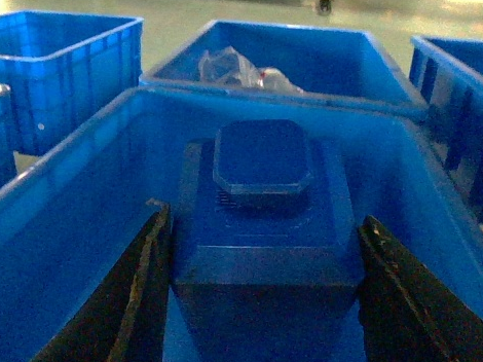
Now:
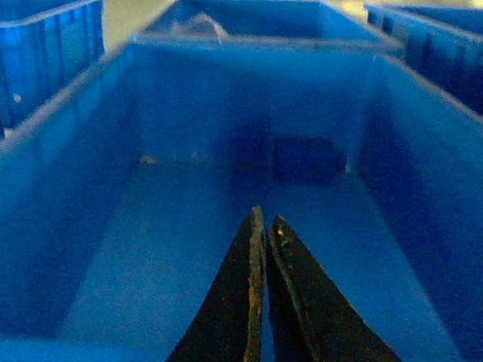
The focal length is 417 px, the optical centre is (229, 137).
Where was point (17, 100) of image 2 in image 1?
[41, 128]
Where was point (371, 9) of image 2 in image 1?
[418, 45]
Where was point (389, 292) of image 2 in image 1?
out of view
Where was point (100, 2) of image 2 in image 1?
[139, 25]
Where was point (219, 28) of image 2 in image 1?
[245, 63]
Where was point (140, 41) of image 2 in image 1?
[149, 87]
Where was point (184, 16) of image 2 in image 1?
[217, 44]
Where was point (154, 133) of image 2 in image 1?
[160, 177]
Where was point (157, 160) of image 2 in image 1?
[161, 205]
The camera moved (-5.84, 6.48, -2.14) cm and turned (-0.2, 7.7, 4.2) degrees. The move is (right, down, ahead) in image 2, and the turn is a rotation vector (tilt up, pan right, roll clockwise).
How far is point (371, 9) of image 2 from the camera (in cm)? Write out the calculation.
In image 1: (418, 45)
Lens distortion: small
Corrected for the turn = (418, 45) rotated by (0.2, -7.7, -4.2) degrees = (347, 37)
Parallax in y = 37 - 9 = 28 px
Pixels from centre = 37 - 137 = -100 px
Depth = (focal length × move down - pixels from centre × move ahead) / parallax = (417 × 6.48 - (-100) × (-2.14)) / 28 = (2702.16 - 214) / 28 = 2488.16 / 28 = 88.9 cm
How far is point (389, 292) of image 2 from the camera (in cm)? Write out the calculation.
In image 1: out of view, so can't triangulate
Depth by eye ≈ 35.4 cm
